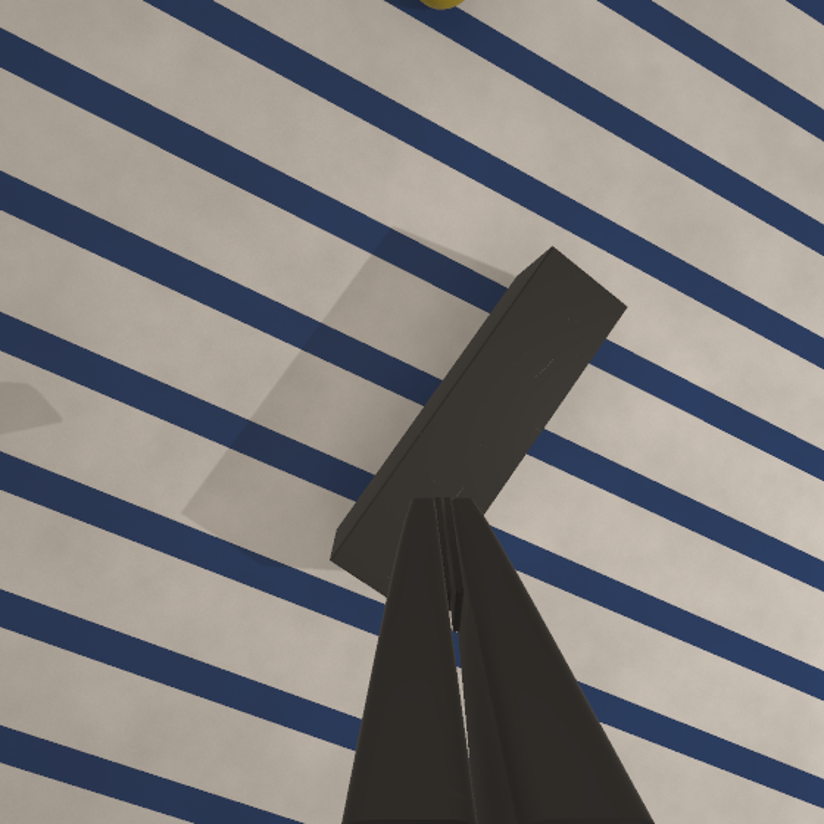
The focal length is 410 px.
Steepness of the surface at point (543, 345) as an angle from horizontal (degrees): 0°
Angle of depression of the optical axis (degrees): 83°
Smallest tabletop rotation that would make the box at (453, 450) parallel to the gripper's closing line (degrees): 55°
